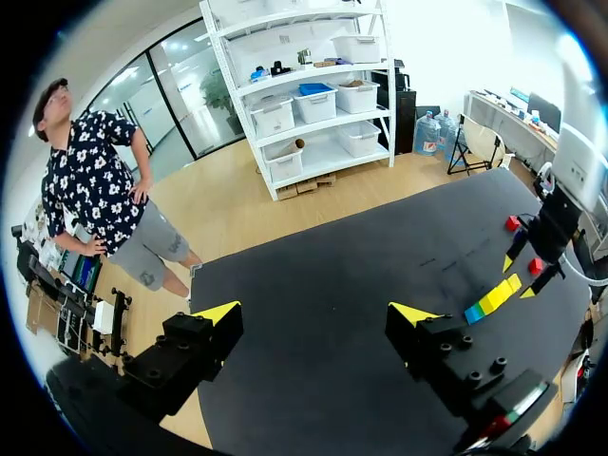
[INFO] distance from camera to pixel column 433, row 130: 1471 millimeters
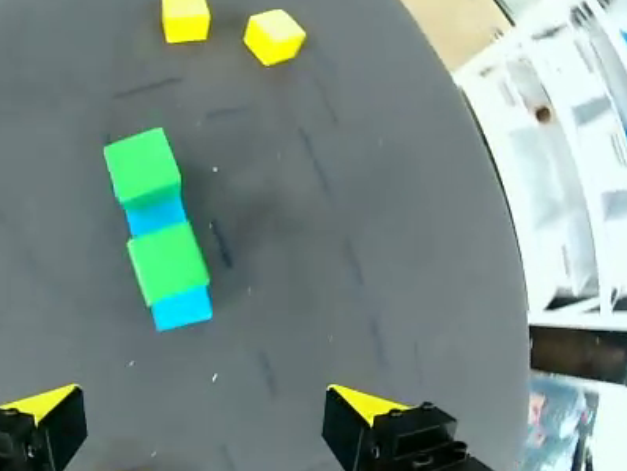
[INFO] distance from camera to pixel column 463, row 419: 259 millimeters
